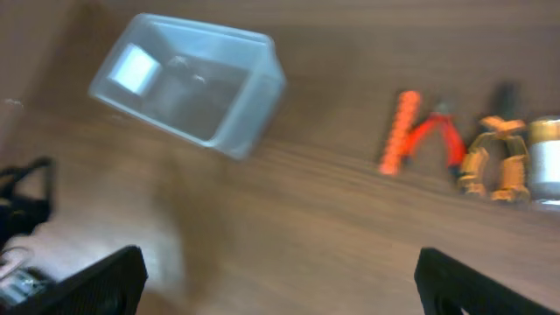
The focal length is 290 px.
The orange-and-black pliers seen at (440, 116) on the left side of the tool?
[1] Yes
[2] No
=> [2] No
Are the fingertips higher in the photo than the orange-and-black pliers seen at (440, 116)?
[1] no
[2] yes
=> [1] no
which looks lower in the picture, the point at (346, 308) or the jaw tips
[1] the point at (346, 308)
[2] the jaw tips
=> [1] the point at (346, 308)
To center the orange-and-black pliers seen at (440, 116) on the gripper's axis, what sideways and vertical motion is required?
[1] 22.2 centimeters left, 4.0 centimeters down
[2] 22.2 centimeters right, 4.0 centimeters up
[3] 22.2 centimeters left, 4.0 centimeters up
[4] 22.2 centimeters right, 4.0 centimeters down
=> [4] 22.2 centimeters right, 4.0 centimeters down
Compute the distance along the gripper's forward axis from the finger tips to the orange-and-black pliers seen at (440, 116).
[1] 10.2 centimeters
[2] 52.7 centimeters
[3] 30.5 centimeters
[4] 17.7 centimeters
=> [3] 30.5 centimeters
